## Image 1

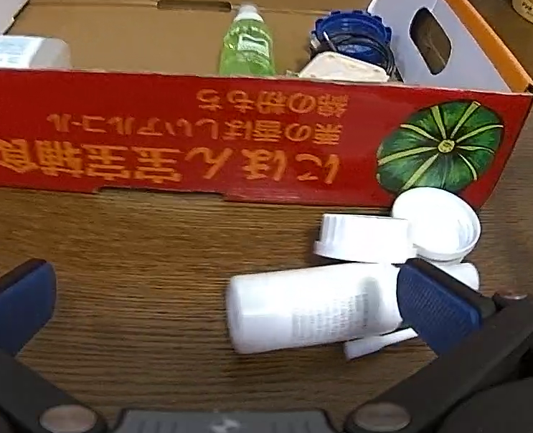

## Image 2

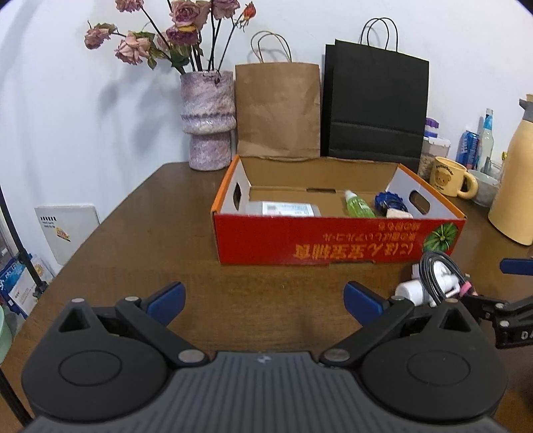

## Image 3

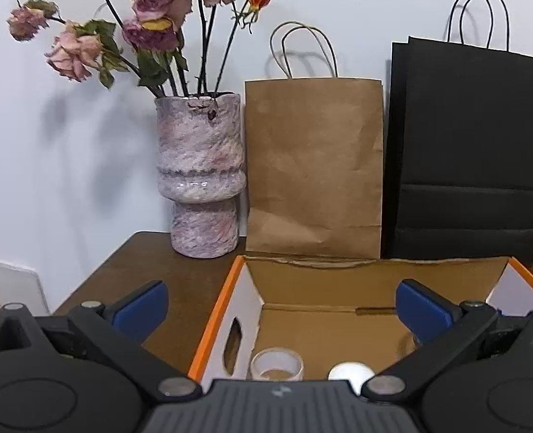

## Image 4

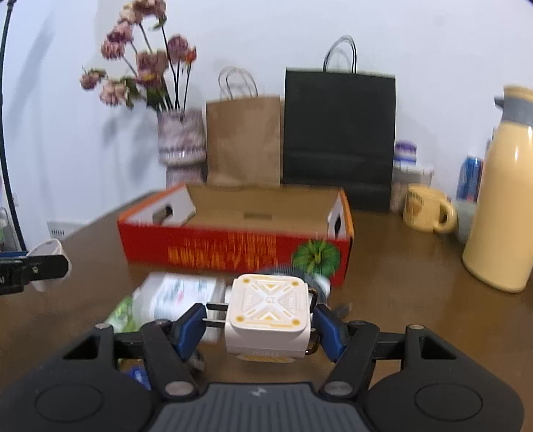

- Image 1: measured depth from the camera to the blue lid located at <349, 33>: 13 in
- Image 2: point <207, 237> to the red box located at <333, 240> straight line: 7 in
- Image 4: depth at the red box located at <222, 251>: 13 in
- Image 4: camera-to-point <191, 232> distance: 13 in
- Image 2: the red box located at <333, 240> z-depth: 10 in
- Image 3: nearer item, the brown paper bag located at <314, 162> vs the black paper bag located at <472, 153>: The black paper bag
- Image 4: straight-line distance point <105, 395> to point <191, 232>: 12 in
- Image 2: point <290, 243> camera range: 11 in
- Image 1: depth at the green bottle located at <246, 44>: 11 in
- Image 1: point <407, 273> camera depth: 5 in
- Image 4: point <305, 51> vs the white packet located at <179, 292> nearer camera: The white packet located at <179, 292>
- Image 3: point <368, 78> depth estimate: 20 in
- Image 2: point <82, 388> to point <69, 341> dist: 1 in
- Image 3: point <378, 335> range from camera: 14 in
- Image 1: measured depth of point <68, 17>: 15 in
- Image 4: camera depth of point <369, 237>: 18 in
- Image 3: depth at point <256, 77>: 21 in
